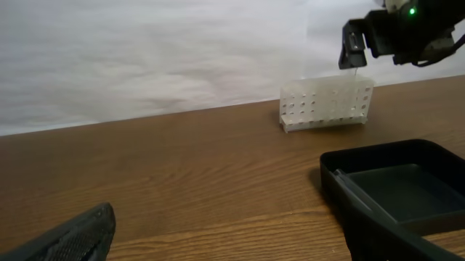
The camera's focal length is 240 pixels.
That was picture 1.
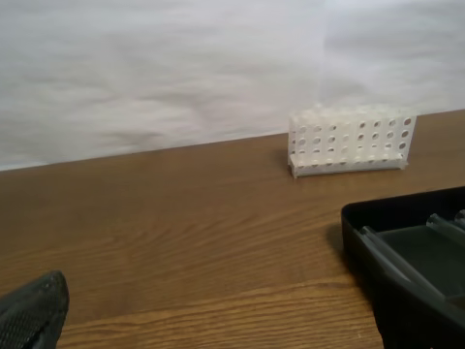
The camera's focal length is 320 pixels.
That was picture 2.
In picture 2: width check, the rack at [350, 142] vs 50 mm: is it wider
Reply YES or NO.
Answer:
YES
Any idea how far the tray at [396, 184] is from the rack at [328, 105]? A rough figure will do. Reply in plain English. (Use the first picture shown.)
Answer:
The 3D distance between the tray at [396, 184] and the rack at [328, 105] comes to 191 mm.
